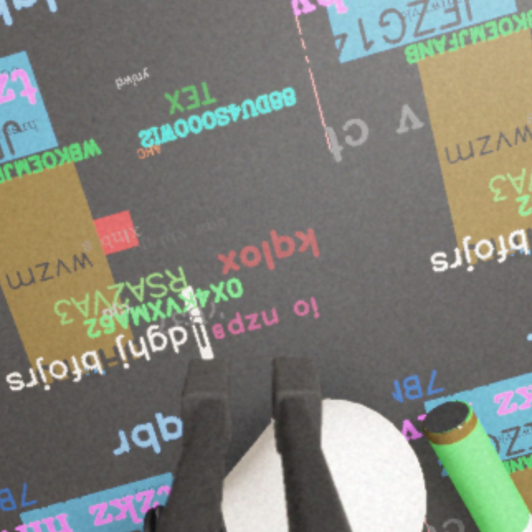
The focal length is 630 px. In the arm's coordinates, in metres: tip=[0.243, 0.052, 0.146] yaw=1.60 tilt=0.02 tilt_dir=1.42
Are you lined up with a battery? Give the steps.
Battery: pixel (486, 489)
Where the gripper would land: (243, 289)
Error right in the picture ≈ 0.080 m
Error up in the picture ≈ -0.067 m
Picture right, in the arm's axes = (cos(yaw), sin(yaw)) = (cos(1.60), sin(1.60)) = (-0.029, 1.000)
Picture up, in the arm's axes = (-sin(yaw), cos(yaw)) = (-1.000, -0.029)
Move = error right × picture right + error up × picture up = 0.080 × (-0.029, 1.000) + (-0.067) × (-1.000, -0.029) = (0.065, 0.082) m
Goal = tip + move = (0.243, 0.052) + (0.065, 0.082) = (0.308, 0.134) m
Distance to move = √(0.065² + 0.082²) = 0.105 m
Lined up (within 0.02 m)? 0.105 ≥ 0.02, so no
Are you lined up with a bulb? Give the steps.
Bulb: pixel (364, 484)
Where the gripper would land: (243, 289)
Error right in the picture ≈ 0.032 m
Error up in the picture ≈ -0.043 m
Picture right, in the arm's axes = (cos(yaw), sin(yaw)) = (cos(1.60), sin(1.60)) = (-0.029, 1.000)
Picture up, in the arm's axes = (-sin(yaw), cos(yaw)) = (-1.000, -0.029)
Move = error right × picture right + error up × picture up = 0.032 × (-0.029, 1.000) + (-0.043) × (-1.000, -0.029) = (0.042, 0.033) m
Goal = tip + move = (0.243, 0.052) + (0.042, 0.033) = (0.285, 0.085) m
Distance to move = √(0.042² + 0.033²) = 0.053 m
Lined up (within 0.02 m)? 0.053 ≥ 0.02, so no
